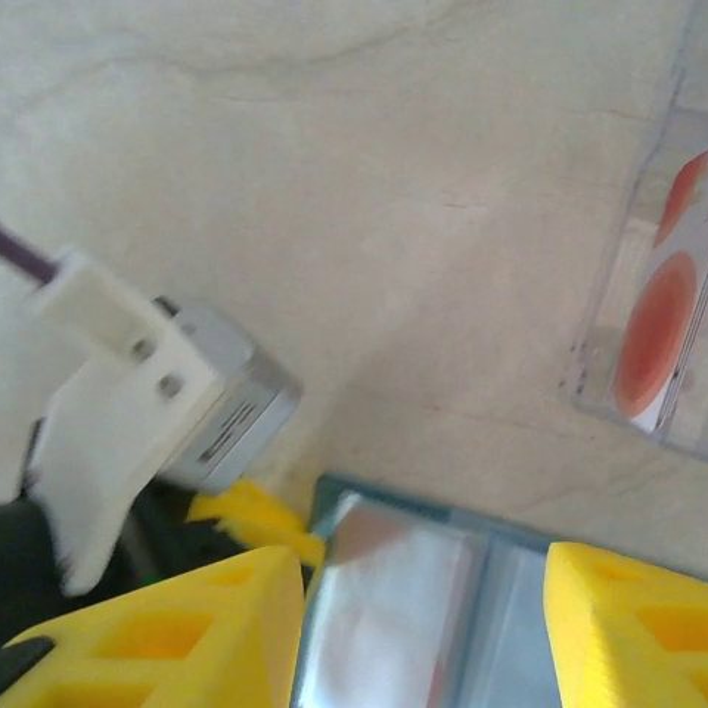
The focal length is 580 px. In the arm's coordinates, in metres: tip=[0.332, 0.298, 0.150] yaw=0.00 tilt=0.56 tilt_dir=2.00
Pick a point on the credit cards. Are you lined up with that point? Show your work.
Credit cards: at (658, 317)
Where the gripper would land: (508, 461)
Error right in the picture: about 0.051 m
Error up in the picture: about 0.050 m
Picture right, in the arm's axes = (cos(yaw), sin(yaw)) = (cos(0.00), sin(0.00)) = (1.000, 0.000)
Picture up, in the arm's axes = (-sin(yaw), cos(yaw)) = (0.000, 1.000)
Move = error right * picture right + error up * picture up = 0.051 * (1.000, 0.000) + 0.050 * (0.000, 1.000) = (0.051, 0.050) m
New position = tip + move = (0.332, 0.298) + (0.051, 0.050) = (0.383, 0.348) m
Distance to move = sqrt(0.051^2 + 0.050^2) = 0.071 m
Lined up (within 0.02 m)? 0.071 >= 0.02, so no
